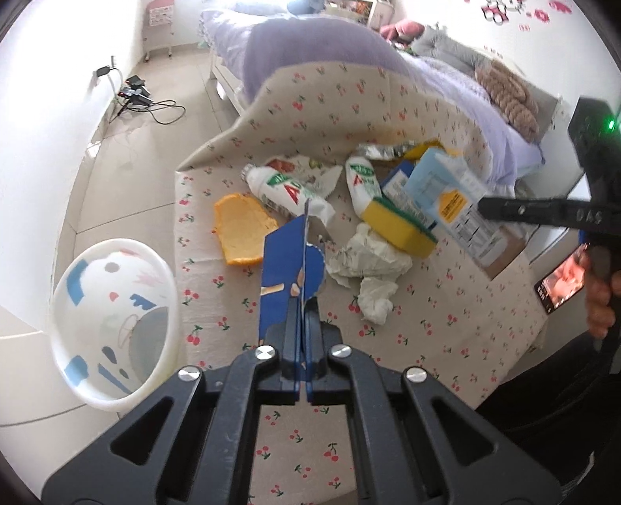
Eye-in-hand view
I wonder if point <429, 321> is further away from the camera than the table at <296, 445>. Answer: yes
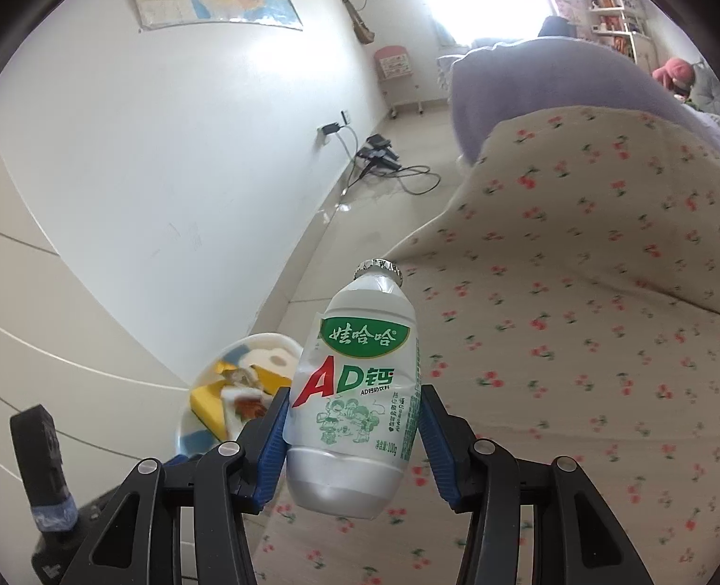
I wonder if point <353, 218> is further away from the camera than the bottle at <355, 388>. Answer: yes
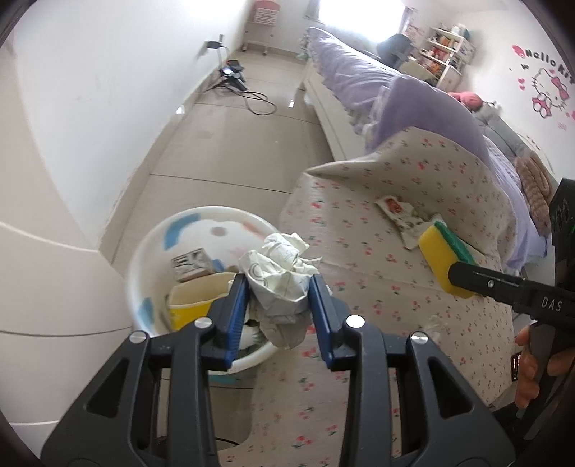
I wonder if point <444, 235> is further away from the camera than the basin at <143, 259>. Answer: no
